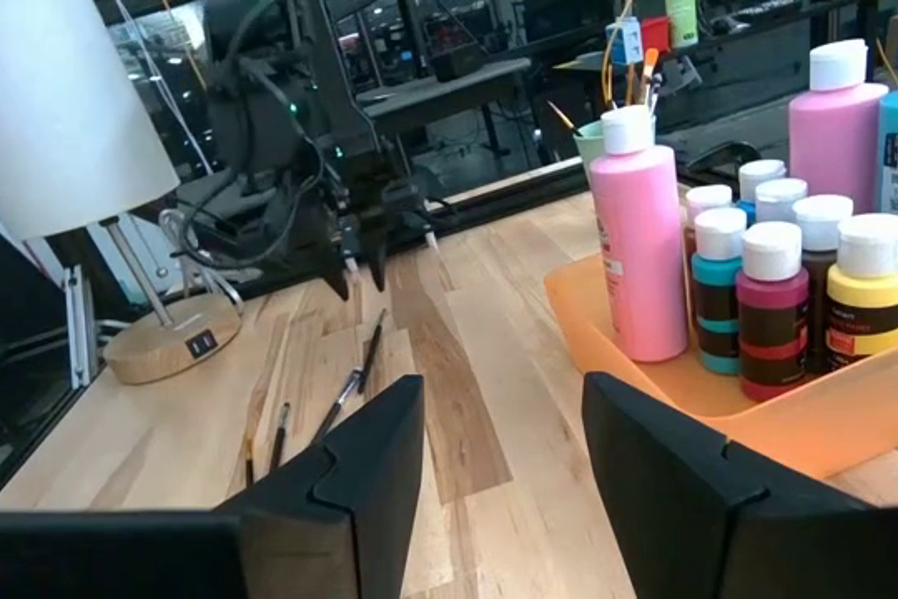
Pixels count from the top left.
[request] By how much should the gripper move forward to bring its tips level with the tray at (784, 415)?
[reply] 9.4 cm
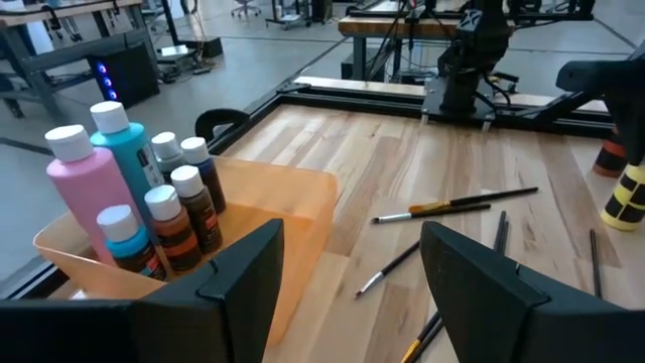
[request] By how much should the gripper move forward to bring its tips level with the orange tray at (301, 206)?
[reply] 27.9 cm
